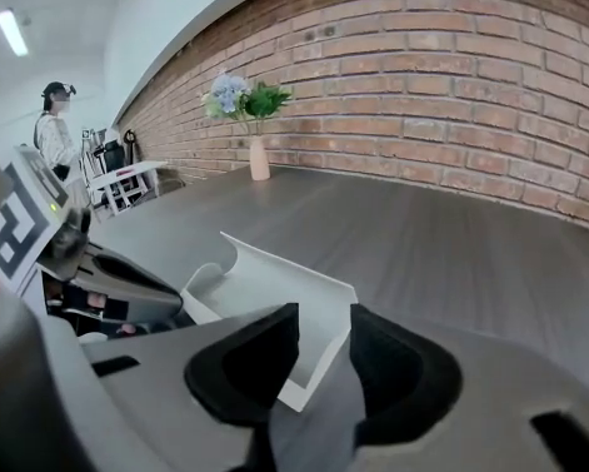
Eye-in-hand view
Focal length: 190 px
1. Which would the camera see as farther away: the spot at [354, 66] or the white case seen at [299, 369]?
spot at [354, 66]
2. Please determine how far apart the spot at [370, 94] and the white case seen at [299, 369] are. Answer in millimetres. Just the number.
595
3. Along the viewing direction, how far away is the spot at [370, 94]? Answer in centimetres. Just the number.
40.3
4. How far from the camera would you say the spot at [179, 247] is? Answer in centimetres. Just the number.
30.1
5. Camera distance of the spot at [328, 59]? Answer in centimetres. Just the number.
41.2
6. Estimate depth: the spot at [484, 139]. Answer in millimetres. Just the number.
284
